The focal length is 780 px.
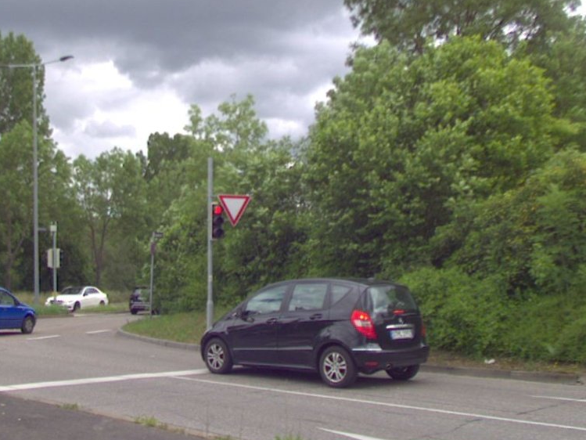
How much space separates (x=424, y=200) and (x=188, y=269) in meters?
8.02

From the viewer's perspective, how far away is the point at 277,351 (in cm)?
1218

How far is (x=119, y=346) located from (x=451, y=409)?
1197 cm

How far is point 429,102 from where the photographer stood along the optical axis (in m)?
17.7

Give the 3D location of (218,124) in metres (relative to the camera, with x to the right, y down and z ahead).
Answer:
(-2.28, -2.81, 23.84)

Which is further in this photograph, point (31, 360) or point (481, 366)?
point (31, 360)

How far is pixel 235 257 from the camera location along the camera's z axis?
21986 mm

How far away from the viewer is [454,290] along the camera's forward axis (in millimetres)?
14265

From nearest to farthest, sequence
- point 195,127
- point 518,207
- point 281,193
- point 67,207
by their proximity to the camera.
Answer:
point 518,207 → point 281,193 → point 195,127 → point 67,207

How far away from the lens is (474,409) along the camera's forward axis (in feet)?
29.9

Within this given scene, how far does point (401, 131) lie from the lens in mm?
17499

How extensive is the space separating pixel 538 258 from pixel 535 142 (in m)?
4.90

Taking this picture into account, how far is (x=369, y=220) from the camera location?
16.8 metres

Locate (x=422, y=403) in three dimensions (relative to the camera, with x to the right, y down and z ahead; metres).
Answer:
(1.51, 2.12, 9.52)

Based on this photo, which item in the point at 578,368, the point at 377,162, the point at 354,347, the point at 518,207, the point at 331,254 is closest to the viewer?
the point at 354,347

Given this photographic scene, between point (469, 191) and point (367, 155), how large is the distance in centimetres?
211

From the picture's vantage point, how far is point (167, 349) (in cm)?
1827

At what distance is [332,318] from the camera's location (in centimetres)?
1155

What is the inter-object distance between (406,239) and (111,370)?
22.7ft

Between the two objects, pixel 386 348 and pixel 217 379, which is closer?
pixel 386 348

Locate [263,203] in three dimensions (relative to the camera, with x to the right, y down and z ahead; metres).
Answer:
(-0.95, -0.51, 24.23)

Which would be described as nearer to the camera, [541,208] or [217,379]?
[217,379]

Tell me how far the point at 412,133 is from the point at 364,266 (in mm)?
3108
